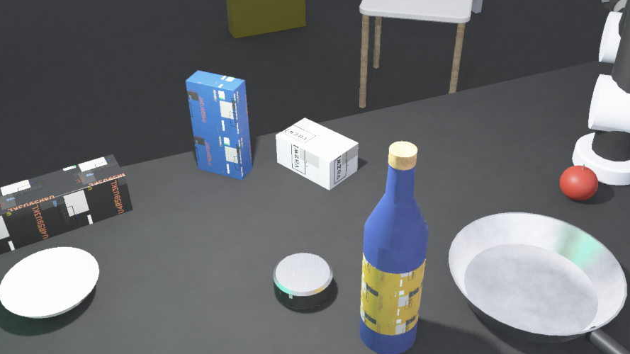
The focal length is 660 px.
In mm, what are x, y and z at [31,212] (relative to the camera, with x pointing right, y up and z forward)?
(-434, -55, 1005)

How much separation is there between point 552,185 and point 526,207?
0.084 metres

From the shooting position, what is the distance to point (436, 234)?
104.3 centimetres

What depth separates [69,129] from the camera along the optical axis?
2.777m

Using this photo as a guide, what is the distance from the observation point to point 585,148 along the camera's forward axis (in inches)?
46.01

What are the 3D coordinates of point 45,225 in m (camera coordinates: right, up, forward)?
(-0.423, -0.076, 1.029)

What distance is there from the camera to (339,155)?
111.3 cm

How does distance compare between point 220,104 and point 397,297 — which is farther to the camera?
point 220,104

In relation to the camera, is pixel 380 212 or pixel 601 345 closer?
pixel 380 212

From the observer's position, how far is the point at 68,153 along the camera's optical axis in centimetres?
263.1

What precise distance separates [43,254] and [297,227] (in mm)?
387

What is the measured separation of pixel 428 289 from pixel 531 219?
20.5 centimetres

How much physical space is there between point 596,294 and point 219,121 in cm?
64.1

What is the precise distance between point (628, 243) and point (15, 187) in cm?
96.4

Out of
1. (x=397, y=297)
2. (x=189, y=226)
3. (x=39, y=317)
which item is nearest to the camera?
(x=397, y=297)

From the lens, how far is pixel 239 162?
1.138 metres

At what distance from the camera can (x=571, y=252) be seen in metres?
0.987

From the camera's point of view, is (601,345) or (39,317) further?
(39,317)

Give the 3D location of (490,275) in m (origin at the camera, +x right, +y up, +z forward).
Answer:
(0.257, -0.145, 0.964)

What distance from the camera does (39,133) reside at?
275.3 cm

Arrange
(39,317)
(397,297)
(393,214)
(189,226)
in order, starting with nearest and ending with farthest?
(393,214) < (397,297) < (39,317) < (189,226)

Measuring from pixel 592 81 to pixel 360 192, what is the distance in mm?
655

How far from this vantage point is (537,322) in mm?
893
